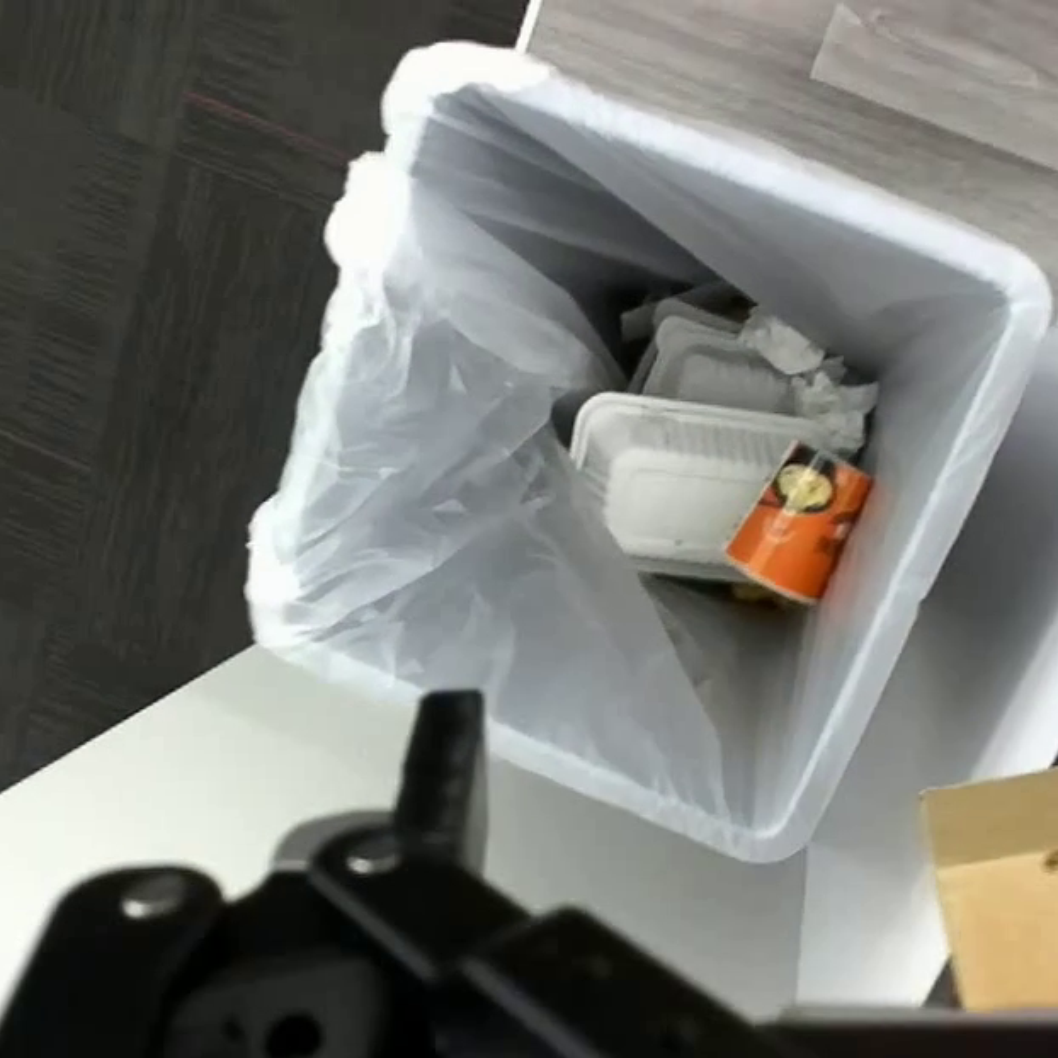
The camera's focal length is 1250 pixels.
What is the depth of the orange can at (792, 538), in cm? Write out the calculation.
True span ≈ 11.8 cm
Edge pixels: (766, 586), (837, 458)
Span in the image = √((837 - 766)² + (586 - 458)²) = 146 px
Distance = focal length × true span / span in the image = 1250 × 11.8 / 146 = 101.0 cm
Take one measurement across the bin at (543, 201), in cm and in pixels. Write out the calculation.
True span ≈ 37.9 cm
Edge pixels: (325, 317), (934, 576)
Span in the image = √((934 - 325)² + (576 - 317)²) = 662 px
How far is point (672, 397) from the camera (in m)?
1.134
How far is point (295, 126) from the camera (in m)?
1.477
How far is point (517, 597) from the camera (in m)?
0.834
